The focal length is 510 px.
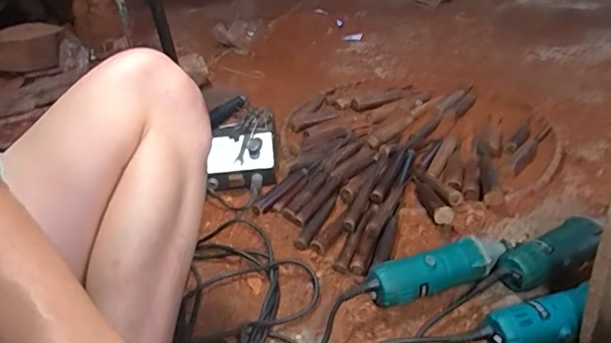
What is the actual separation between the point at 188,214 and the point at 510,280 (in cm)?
40.0

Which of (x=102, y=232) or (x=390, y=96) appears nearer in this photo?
(x=102, y=232)

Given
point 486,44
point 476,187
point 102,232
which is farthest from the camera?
point 486,44

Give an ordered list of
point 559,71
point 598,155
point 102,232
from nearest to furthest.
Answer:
point 102,232 < point 598,155 < point 559,71

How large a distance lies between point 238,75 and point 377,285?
836 millimetres

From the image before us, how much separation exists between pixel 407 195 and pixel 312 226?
169mm

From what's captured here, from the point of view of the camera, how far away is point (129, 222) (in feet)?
1.419

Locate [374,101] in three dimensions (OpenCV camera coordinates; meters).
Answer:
(0.145, -0.149, 1.076)

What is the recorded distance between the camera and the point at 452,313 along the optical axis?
23.72 inches

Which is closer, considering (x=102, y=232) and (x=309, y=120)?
(x=102, y=232)

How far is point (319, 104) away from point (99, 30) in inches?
26.60

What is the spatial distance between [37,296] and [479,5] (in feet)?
5.996

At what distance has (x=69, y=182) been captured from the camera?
43.9cm

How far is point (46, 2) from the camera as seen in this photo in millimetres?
1662

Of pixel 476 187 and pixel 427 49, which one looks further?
pixel 427 49

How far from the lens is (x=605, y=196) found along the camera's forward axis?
2.512ft

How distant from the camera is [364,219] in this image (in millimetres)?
727

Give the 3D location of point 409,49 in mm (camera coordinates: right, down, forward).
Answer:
(281, -328, 1368)

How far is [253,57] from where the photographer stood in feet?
4.583

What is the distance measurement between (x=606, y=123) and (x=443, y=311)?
643mm

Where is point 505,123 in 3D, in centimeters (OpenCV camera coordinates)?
(38.9, -9.4, 99.0)

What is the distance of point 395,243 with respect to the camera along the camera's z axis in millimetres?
735

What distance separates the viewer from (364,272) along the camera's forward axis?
2.228 ft
